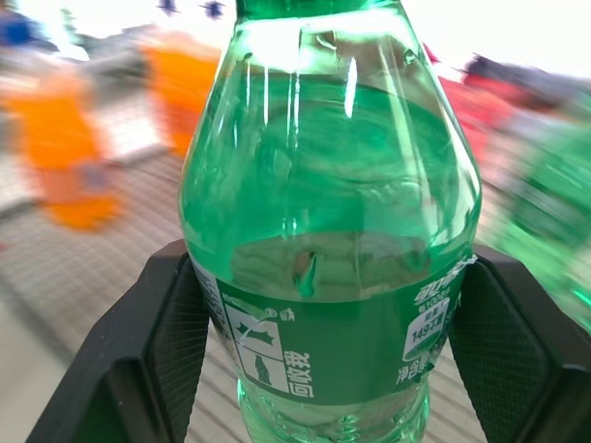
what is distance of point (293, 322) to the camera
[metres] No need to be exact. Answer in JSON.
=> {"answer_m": 0.06}
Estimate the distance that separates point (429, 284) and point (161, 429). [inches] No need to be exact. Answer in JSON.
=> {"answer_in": 2}
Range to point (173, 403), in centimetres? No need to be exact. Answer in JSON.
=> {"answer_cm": 6}
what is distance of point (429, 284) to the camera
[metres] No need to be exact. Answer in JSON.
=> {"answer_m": 0.06}
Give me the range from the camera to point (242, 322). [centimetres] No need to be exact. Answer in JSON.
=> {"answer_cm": 7}
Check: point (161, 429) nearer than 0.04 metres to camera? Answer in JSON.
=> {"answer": false}
